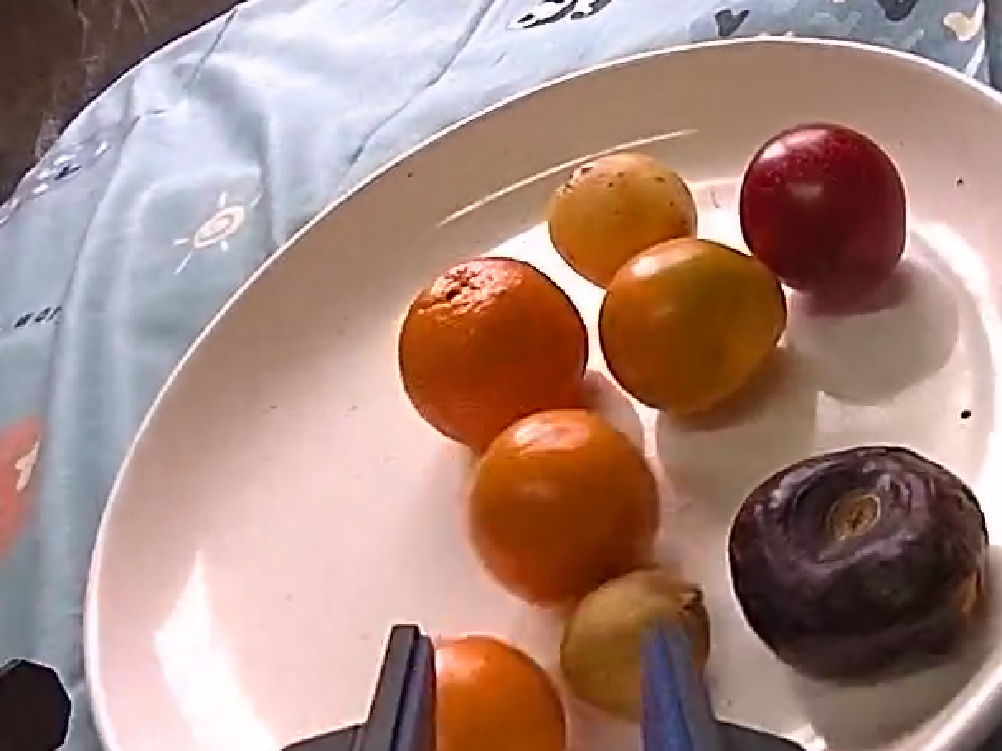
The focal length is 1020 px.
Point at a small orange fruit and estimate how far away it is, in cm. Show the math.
Pixel: (563, 504)
Edge pixels: (476, 548), (643, 457)
Span in pixels = √((643 - 476)² + (548 - 457)²) = 190 px
Actual span ≈ 3.6 cm
Distance = focal length × actual span / span in pixels = 1020 × 3.6 / 190 = 19.3 cm
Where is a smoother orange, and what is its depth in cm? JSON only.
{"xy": [499, 727], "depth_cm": 16.6}
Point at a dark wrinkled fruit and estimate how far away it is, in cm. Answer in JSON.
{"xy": [857, 557], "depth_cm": 16.0}
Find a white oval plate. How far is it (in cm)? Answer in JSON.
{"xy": [289, 510], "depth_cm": 27.2}
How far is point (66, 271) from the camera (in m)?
0.47
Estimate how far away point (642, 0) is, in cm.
39.3
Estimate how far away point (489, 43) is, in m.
0.43
